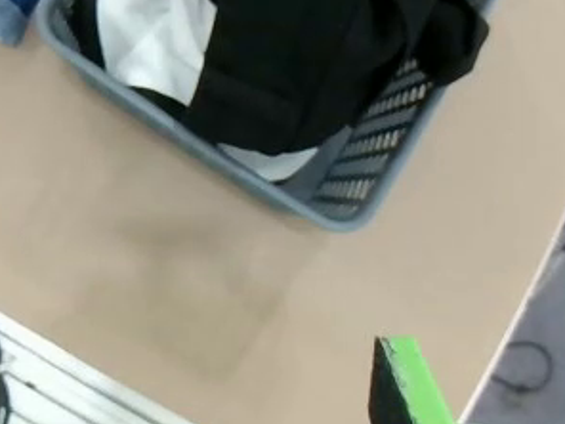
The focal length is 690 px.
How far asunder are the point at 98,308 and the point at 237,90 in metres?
0.216

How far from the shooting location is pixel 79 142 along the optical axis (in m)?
0.480

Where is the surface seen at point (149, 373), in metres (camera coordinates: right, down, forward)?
(-0.094, 0.117, 0.487)

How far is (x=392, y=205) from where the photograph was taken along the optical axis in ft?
1.731

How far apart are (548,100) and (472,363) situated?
227 millimetres

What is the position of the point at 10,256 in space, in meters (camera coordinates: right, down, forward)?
(-0.192, 0.033, 0.467)

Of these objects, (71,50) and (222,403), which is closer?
(71,50)

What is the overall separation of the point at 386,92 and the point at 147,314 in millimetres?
234

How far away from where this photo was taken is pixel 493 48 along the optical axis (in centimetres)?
55.0

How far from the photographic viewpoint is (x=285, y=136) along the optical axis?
1.173ft

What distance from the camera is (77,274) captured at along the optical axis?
477 millimetres

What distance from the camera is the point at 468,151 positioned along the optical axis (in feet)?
1.779

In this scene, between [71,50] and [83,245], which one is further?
[83,245]

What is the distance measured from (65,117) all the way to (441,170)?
288 millimetres

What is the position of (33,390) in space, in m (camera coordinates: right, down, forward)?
(-0.226, 0.167, 0.599)

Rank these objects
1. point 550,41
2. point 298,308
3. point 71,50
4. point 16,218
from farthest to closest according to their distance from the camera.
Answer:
point 550,41 → point 298,308 → point 16,218 → point 71,50

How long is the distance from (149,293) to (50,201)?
0.097 m

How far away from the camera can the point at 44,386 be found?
23.68 inches

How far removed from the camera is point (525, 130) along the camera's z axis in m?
0.554

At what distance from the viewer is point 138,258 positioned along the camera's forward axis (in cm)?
48.7

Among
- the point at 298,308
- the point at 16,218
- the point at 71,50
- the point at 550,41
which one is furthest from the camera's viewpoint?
the point at 550,41

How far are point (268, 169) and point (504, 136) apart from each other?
205 mm

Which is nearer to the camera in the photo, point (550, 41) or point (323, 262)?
point (323, 262)
